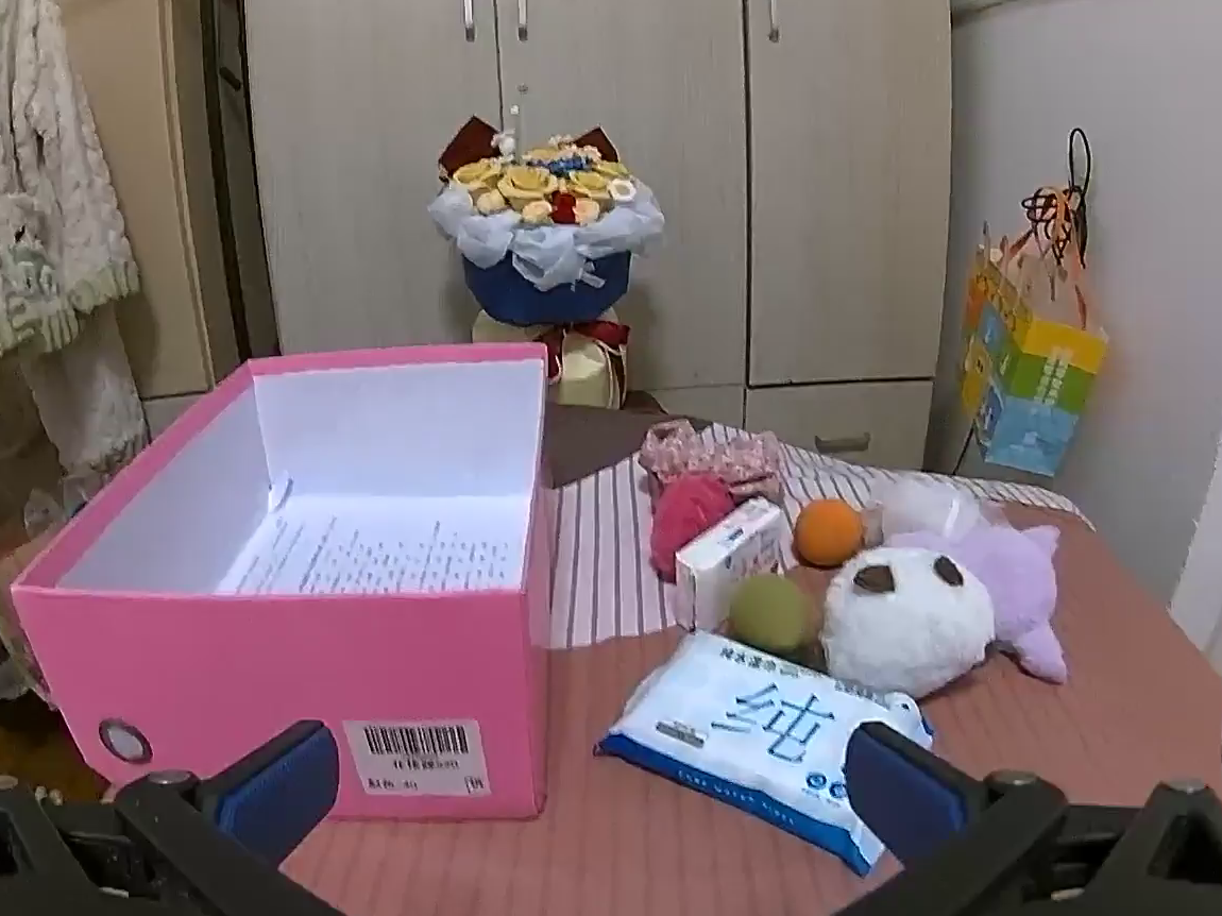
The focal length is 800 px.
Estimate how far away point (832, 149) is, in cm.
103.5
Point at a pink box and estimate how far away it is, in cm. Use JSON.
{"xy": [329, 546], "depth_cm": 48.5}
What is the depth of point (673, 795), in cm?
31.0
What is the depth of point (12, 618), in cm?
95.3
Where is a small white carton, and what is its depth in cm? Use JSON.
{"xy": [743, 546], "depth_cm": 40.9}
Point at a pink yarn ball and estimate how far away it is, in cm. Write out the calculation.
Position in the image: (690, 504)
Edge pixels: (649, 555), (716, 477)
Size in pixels = sqrt((716 - 649)^2 + (555 - 477)^2) = 103 px
Actual size ≈ 5.9 cm
Depth = focal length * actual size / size in pixels = 800 * 5.9 / 103 = 45.8 cm
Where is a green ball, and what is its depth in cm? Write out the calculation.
Position in the image: (773, 618)
Edge pixels: (729, 614), (814, 614)
Size in pixels = 814 - 729 = 85 px
Actual size ≈ 4.1 cm
Depth = focal length * actual size / size in pixels = 800 * 4.1 / 85 = 38.6 cm
